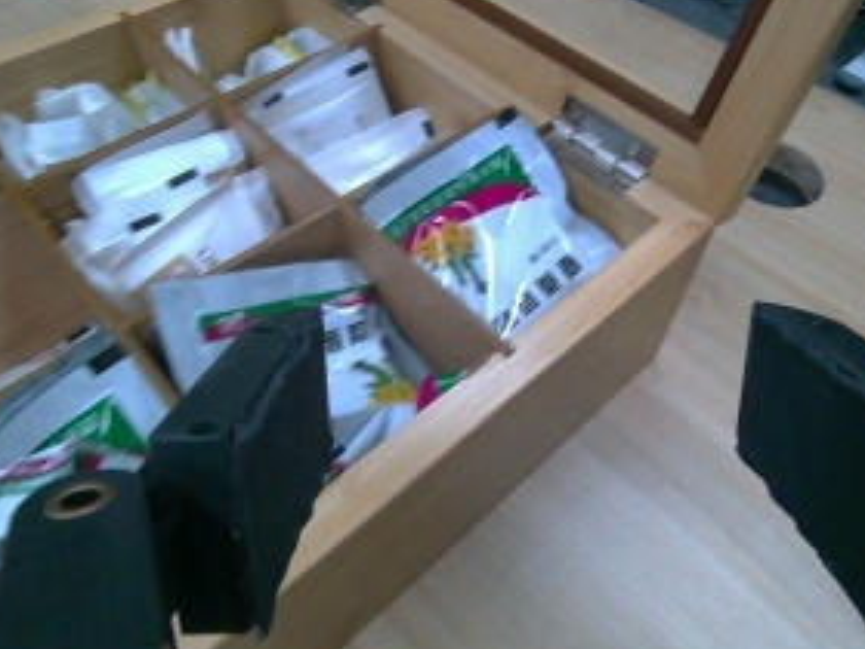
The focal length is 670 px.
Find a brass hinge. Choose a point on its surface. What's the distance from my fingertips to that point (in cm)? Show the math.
Where the fingertips would meet: pixel (530, 339), depth ≈ 11.2 cm
Brass hinge: pixel (591, 137), depth ≈ 22.3 cm
Forward = object depth − fingertip depth = 22.3 − 11.2 = 11.1 cm
Right of the fingertips ≈ 2.9 cm
Down from the fingertips ≈ -6.0 cm
Distance = √(forward² + right² + down²) = √(11.1² + 2.9² + (-6.0)²) = 12.9 cm
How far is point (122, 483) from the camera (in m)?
0.064
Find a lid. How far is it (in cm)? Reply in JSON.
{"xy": [708, 97], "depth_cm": 19.5}
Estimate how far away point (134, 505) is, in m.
0.061
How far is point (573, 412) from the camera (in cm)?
22.1
